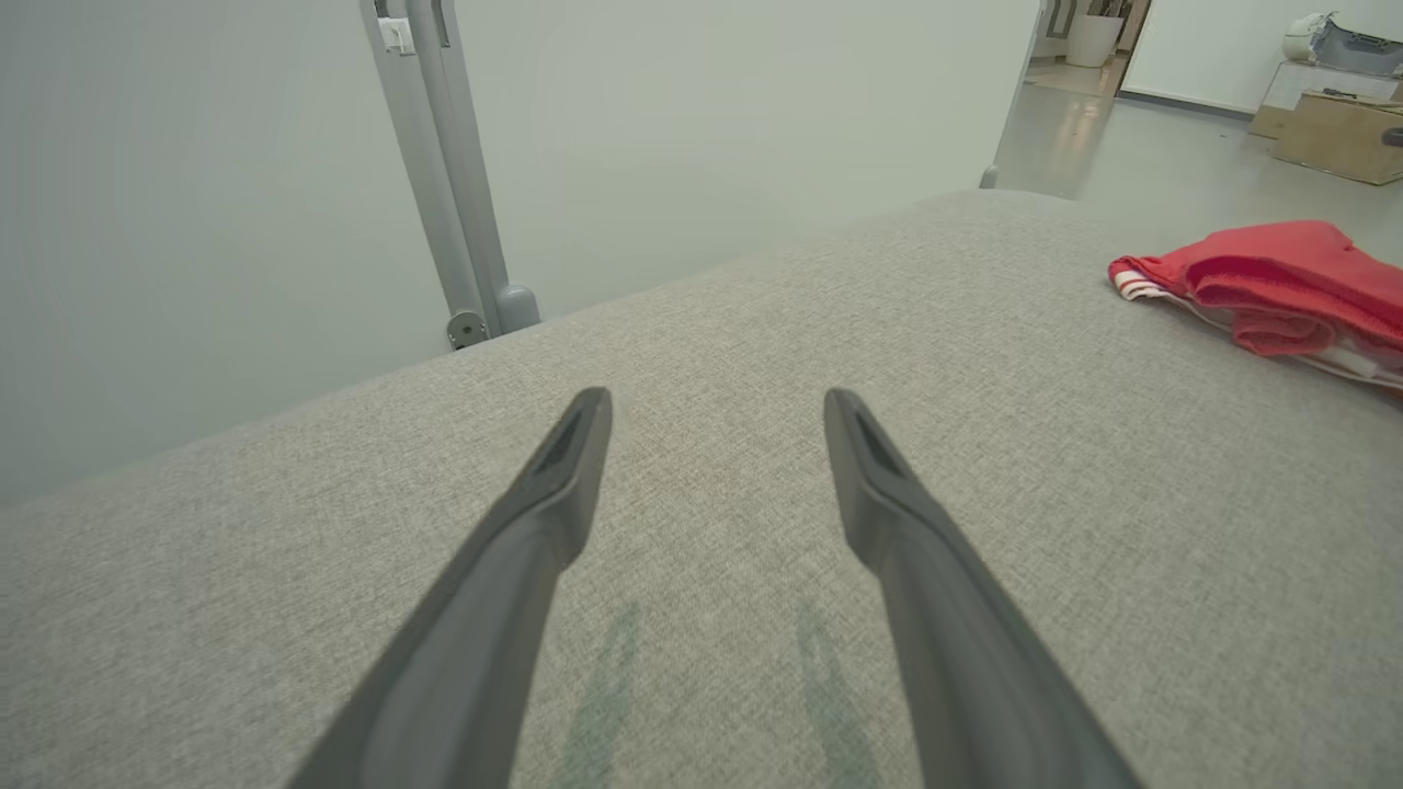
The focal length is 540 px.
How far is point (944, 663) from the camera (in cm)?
6.0
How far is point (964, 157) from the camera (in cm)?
98.2
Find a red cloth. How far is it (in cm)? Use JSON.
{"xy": [1284, 261], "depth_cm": 23.4}
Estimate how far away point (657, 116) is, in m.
0.579
